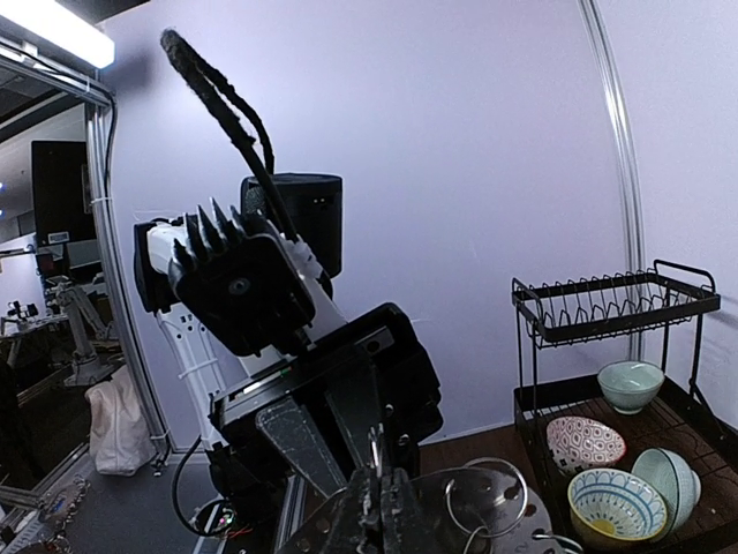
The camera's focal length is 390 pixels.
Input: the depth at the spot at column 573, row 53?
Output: ~630 millimeters
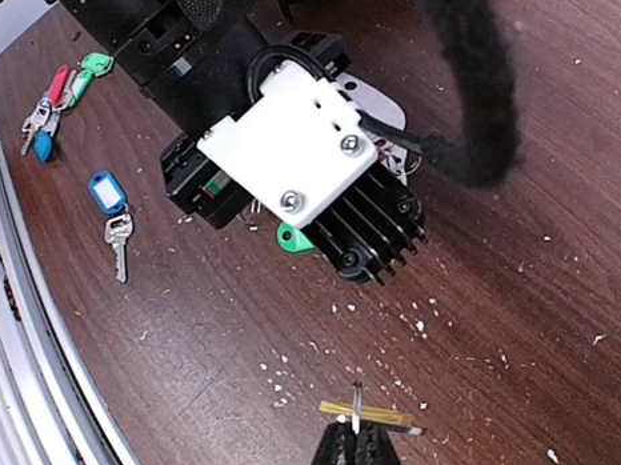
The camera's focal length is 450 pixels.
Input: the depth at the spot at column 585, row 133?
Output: ~258 millimeters
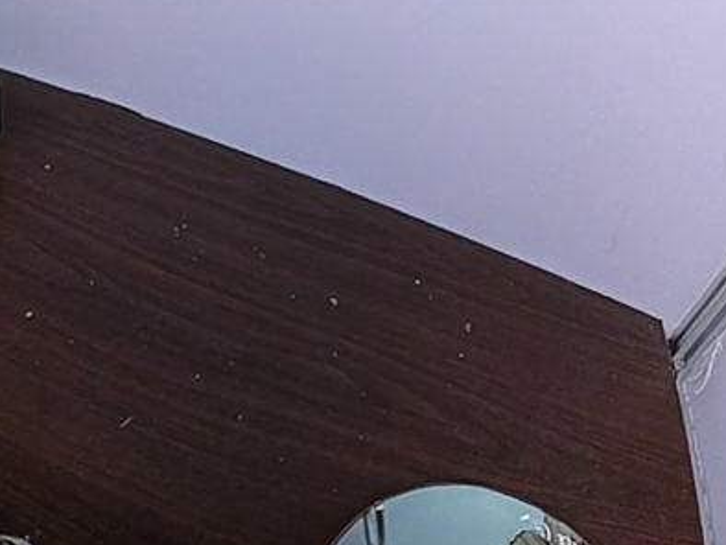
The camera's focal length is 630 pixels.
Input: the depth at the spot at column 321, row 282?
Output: ~494 millimeters
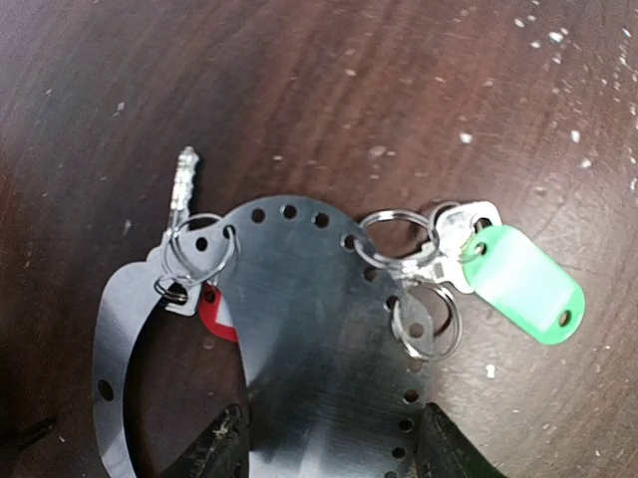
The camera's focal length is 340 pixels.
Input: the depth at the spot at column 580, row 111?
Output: ~87 millimeters
